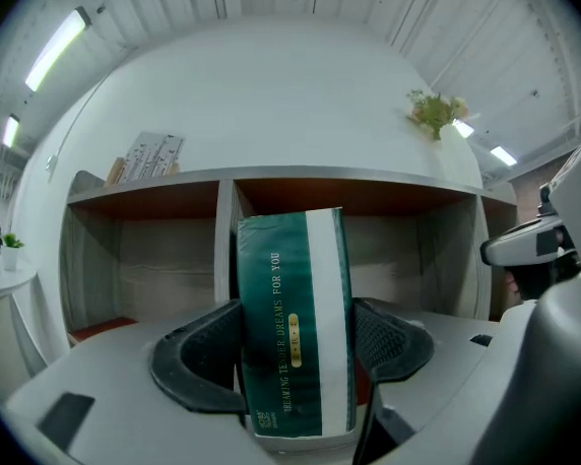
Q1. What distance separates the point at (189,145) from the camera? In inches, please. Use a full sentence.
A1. The point at (189,145) is at a depth of 10.4 in.

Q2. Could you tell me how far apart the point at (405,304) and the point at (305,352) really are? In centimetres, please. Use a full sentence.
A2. A straight line from the point at (405,304) to the point at (305,352) would be 27.0 cm long.

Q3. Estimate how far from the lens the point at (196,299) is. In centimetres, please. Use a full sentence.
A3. The z-distance from the camera to the point at (196,299) is 22.3 cm.

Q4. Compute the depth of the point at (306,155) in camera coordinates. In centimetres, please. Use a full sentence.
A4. The distance between the lens and the point at (306,155) is 26.7 cm.

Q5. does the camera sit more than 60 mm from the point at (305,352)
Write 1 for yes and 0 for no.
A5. 1

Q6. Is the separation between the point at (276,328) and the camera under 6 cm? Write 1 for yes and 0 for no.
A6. 0

